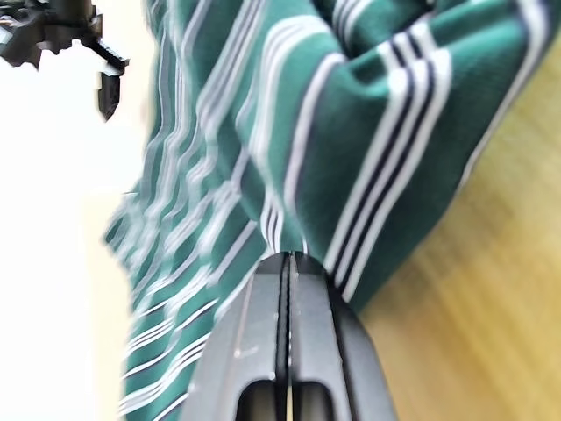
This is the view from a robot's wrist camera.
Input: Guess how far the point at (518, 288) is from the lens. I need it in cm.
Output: 9 centimetres
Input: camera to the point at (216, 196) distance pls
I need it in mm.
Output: 161 millimetres
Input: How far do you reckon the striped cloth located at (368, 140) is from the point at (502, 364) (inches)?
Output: 4 inches
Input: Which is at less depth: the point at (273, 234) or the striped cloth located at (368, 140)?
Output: The striped cloth located at (368, 140)
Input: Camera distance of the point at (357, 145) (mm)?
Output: 74 millimetres
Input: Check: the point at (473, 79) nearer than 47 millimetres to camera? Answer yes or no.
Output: No
